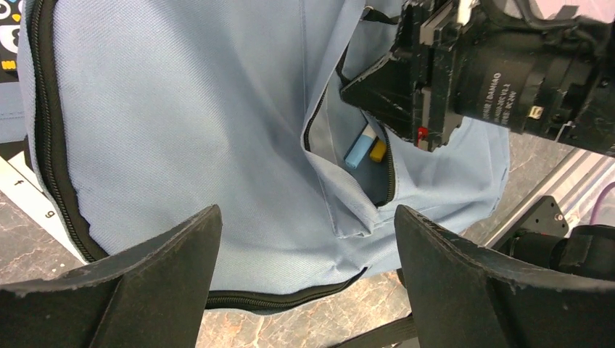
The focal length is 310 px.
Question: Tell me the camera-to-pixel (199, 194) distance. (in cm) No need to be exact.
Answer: Roughly 18 cm.

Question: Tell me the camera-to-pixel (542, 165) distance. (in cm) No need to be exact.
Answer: Roughly 48 cm.

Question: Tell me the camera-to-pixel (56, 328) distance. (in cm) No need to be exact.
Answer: Roughly 5 cm.

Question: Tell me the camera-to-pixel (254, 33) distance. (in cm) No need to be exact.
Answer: Roughly 21 cm.

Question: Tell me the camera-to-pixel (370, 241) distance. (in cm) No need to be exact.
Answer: Roughly 26 cm.

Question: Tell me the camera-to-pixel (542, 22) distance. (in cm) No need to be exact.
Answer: Roughly 15 cm.

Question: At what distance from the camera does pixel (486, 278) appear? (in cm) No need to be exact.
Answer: Roughly 7 cm.

